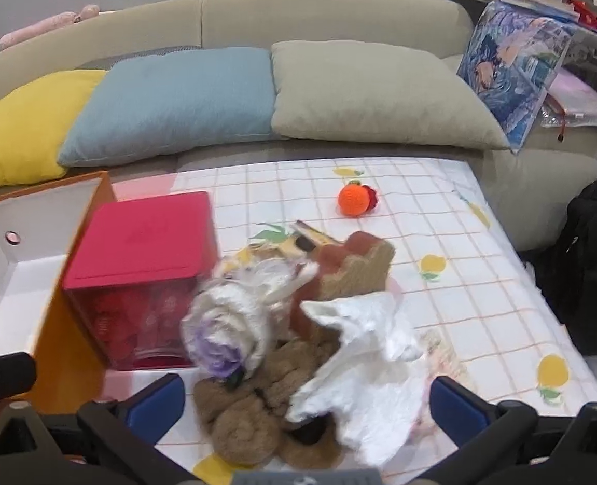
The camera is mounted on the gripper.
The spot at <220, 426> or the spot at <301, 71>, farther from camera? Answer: The spot at <301, 71>.
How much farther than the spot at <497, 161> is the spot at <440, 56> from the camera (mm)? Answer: 487 mm.
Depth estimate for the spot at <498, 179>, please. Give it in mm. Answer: 749 mm.
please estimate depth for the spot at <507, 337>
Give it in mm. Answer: 363 mm.
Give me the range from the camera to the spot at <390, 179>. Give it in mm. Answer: 603 mm.
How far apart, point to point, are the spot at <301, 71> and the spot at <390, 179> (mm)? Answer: 296 mm.
